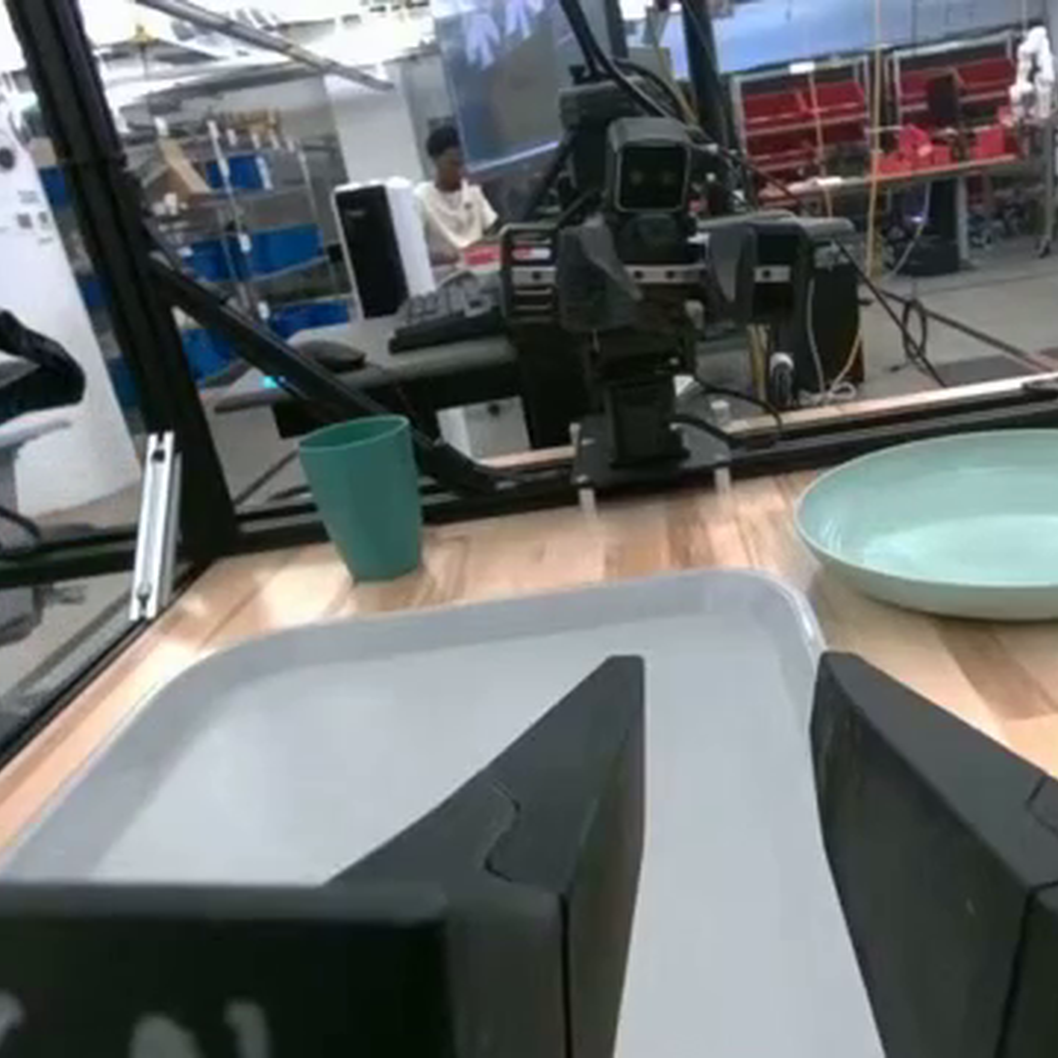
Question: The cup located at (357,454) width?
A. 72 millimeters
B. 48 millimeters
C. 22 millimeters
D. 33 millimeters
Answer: A

